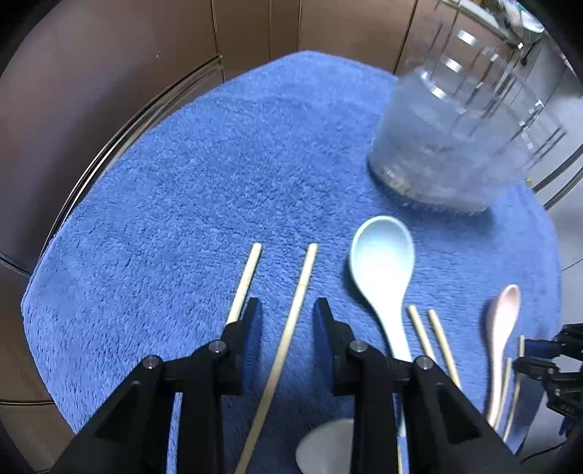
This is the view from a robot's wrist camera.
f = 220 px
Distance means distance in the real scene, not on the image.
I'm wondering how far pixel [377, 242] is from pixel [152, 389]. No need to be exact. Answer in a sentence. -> Going straight from pixel [152, 389] to pixel [377, 242] covers 13 cm.
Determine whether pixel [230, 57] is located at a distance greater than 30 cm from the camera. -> Yes
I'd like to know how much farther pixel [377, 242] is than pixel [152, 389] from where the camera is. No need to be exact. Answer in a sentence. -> The range offset of pixel [377, 242] beyond pixel [152, 389] is 6 cm.
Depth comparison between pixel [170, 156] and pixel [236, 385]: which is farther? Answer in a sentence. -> Comparing pixel [236, 385] and pixel [170, 156], the more distant object is pixel [170, 156].
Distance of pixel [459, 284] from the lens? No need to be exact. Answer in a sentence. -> The picture puts pixel [459, 284] at a depth of 13 cm.
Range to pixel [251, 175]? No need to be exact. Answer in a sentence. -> The picture puts pixel [251, 175] at a depth of 16 cm.
